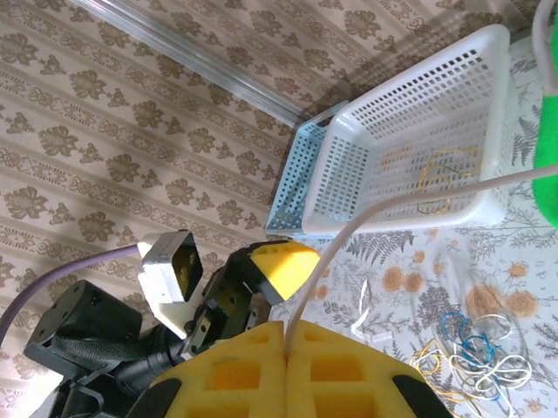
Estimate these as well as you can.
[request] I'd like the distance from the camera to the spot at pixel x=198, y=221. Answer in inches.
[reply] Somewhere near 32.6 inches.
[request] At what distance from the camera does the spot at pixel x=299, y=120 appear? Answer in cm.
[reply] About 96.0 centimetres from the camera.
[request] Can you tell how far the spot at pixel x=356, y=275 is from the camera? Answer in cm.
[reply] Depth: 60.8 centimetres.
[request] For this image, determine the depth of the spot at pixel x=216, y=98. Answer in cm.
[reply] I'd estimate 87.3 centimetres.
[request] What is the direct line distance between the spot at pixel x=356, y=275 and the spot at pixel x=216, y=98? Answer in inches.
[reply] Close to 22.3 inches.
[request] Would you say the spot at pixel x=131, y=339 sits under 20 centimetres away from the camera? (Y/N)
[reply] N
